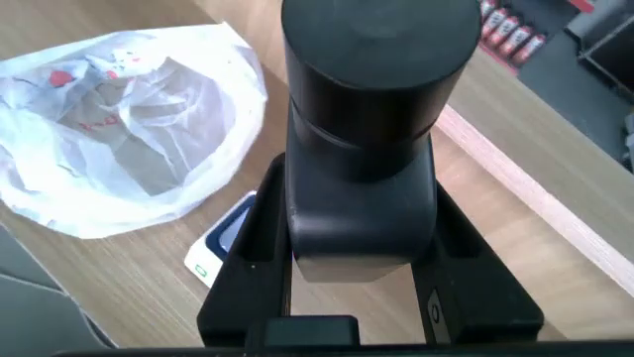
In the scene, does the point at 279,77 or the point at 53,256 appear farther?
the point at 279,77

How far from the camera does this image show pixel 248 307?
72 millimetres

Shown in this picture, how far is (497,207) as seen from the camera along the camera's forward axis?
526 mm

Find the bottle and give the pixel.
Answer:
(362,129)

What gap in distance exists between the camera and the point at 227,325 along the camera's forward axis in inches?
2.66

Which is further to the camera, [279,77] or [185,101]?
[279,77]

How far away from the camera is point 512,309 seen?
0.070 meters

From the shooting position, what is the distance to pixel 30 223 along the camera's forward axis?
0.358 m

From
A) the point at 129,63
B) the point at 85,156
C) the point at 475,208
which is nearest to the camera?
the point at 85,156

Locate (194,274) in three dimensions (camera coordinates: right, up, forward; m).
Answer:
(-0.150, -0.119, 0.402)

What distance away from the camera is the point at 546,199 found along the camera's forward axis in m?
0.312

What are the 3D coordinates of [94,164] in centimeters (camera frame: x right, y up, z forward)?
(-24.1, 1.5, 35.1)

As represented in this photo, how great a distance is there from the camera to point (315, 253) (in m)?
0.084

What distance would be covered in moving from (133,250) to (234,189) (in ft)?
0.496

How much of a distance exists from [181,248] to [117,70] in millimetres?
255

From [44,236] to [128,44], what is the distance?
0.844ft

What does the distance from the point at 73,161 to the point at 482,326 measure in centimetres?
39.4

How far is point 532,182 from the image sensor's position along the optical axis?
313mm
